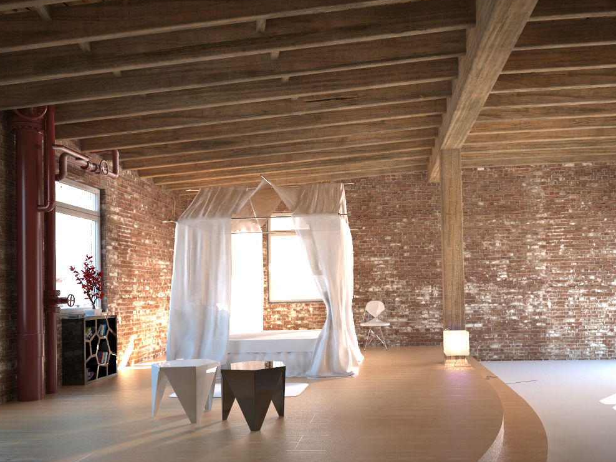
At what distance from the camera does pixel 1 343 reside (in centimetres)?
597

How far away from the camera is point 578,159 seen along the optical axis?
10.2 meters

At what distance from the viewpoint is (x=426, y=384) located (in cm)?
614

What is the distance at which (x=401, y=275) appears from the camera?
10.5m

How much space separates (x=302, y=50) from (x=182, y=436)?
3.77 metres

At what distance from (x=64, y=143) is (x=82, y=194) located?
810 mm

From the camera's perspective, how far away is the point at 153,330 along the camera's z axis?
9.68 m

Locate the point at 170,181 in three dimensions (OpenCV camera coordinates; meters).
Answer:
(-2.44, -0.87, 10.05)

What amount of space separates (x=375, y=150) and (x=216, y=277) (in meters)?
3.40

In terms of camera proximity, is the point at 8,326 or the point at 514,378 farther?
the point at 514,378

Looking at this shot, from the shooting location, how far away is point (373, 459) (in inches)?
136

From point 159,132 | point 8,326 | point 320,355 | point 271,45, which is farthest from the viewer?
point 159,132

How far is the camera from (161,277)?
1017cm

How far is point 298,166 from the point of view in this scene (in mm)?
9746

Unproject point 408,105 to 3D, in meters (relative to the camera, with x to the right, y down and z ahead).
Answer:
(1.30, -1.62, 7.20)

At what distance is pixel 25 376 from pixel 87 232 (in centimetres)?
252

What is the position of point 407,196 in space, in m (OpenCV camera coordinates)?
(1.92, -0.67, 10.64)

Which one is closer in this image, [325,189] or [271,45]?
[271,45]

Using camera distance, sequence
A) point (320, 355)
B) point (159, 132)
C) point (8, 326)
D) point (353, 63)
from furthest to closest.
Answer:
point (159, 132)
point (320, 355)
point (8, 326)
point (353, 63)

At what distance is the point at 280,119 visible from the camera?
7.43 metres

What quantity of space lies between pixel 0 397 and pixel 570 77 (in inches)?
284

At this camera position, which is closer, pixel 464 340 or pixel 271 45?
pixel 271 45

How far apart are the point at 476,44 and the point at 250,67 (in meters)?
2.19
